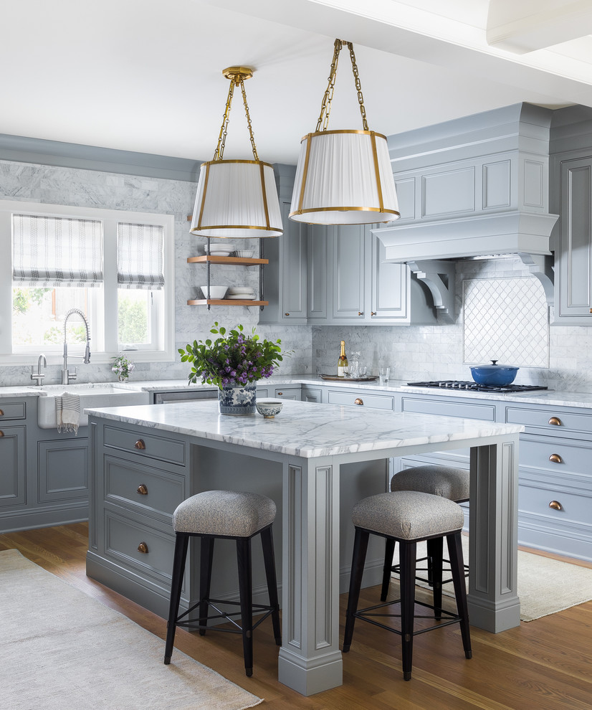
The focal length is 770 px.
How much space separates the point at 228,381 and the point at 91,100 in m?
2.14

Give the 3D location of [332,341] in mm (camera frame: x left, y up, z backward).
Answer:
(-330, 121, -7012)

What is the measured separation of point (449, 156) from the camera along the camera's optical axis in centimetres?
520

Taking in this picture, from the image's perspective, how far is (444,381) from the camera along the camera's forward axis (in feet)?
18.9

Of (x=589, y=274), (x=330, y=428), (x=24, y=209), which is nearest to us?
(x=330, y=428)

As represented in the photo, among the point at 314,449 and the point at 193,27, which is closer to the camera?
the point at 314,449

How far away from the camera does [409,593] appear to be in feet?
9.29

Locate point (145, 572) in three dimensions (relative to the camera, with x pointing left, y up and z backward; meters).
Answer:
(0.71, -1.03, -3.64)

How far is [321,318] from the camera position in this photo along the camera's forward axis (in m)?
6.61

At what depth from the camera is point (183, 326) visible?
6.41 meters

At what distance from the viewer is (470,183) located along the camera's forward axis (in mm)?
5055

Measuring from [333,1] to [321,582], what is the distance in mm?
2042

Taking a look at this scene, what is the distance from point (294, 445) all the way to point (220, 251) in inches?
149

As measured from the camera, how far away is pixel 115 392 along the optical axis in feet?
17.9

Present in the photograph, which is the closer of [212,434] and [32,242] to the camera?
[212,434]

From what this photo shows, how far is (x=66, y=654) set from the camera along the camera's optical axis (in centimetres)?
308

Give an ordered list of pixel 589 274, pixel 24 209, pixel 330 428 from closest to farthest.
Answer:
pixel 330 428
pixel 589 274
pixel 24 209

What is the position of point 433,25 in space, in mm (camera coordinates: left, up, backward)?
(-530, 1265, -2955)

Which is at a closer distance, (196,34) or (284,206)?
(196,34)

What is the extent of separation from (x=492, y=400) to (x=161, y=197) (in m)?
3.13

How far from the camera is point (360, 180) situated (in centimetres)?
301

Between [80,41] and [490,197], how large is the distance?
2635 mm

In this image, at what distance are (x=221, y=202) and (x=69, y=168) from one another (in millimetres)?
2680
